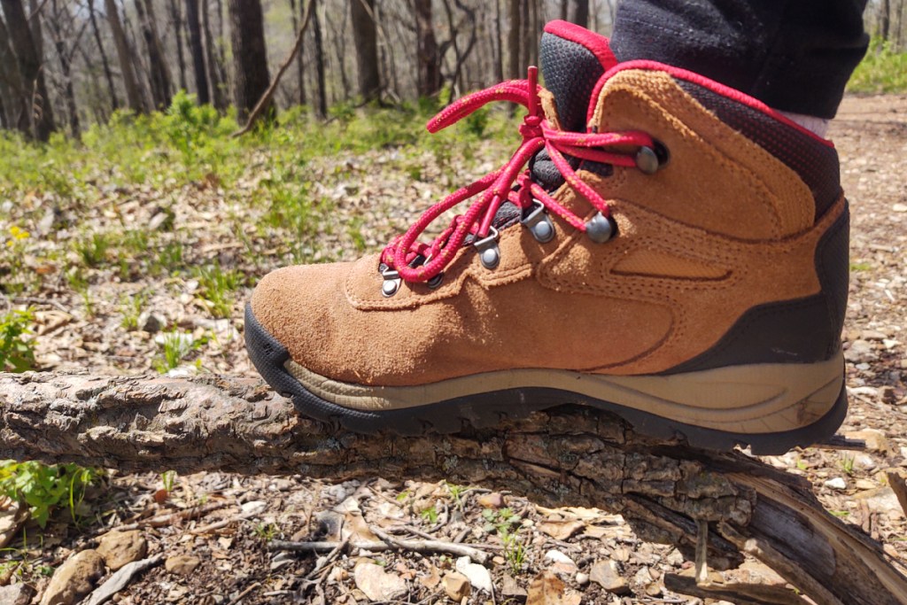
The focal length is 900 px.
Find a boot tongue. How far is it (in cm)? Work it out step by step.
Pixel: (569, 91)
Edge pixels: (515, 222), (585, 28)
Apparent size = sqrt((585 - 515)^2 + (222 - 28)^2) = 206 px
Physical size: about 9.2 cm
Distance from the camera = focal length * physical size / apparent size = 900 * 9.2 / 206 = 40.2 cm
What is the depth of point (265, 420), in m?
0.464
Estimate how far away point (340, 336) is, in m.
0.453
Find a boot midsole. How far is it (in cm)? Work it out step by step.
Pixel: (639, 391)
Edge pixels: (285, 365), (838, 391)
Apparent size = sqrt((838 - 285)^2 + (391 - 365)^2) = 554 px
Physical size: about 25.2 cm
Distance from the camera = focal length * physical size / apparent size = 900 * 25.2 / 554 = 40.9 cm
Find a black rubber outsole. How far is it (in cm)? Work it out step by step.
Pixel: (513, 409)
Edge pixels: (263, 377), (825, 437)
Apparent size = sqrt((825 - 263)^2 + (437 - 377)^2) = 565 px
Physical size: about 27.4 cm
Distance from the camera = focal length * physical size / apparent size = 900 * 27.4 / 565 = 43.6 cm
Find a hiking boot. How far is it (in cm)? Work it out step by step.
Pixel: (595, 271)
Edge pixels: (246, 339), (844, 221)
Apparent size = sqrt((844 - 246)^2 + (339 - 221)^2) = 610 px
Physical size: about 27.5 cm
Distance from the camera = focal length * physical size / apparent size = 900 * 27.5 / 610 = 40.6 cm
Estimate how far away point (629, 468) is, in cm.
42.7
